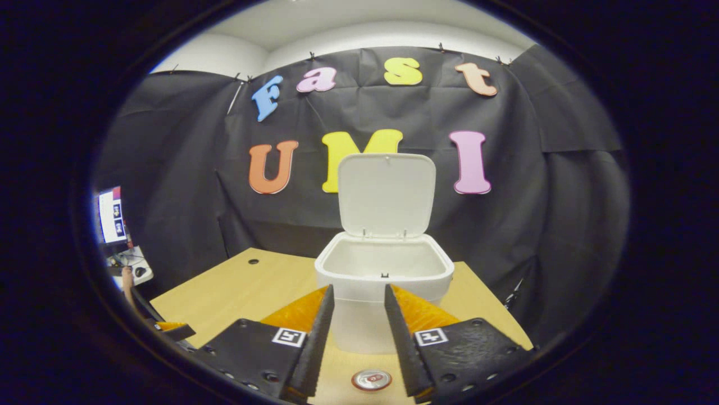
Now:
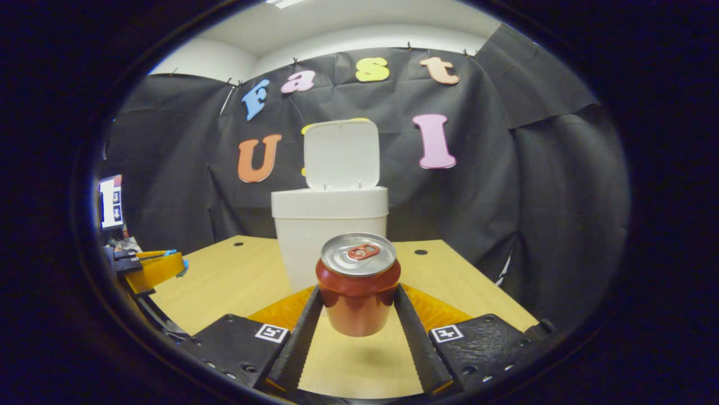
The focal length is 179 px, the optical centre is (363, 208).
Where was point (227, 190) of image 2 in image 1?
[237, 200]
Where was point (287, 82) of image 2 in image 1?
[304, 80]
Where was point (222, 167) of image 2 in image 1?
[231, 174]
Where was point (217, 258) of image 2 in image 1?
[234, 283]
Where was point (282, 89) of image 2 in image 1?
[298, 87]
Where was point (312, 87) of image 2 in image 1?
[332, 87]
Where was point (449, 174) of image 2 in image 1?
[481, 198]
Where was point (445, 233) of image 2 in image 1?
[468, 255]
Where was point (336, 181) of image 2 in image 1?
[378, 225]
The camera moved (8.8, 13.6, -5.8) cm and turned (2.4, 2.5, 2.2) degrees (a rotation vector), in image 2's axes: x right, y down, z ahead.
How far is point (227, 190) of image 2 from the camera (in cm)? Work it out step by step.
In image 1: (237, 200)
Lens distortion: too large to triangulate
Depth ≈ 87.6 cm
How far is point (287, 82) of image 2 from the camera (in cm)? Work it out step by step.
In image 1: (304, 80)
Lens distortion: too large to triangulate
Depth ≈ 79.6 cm
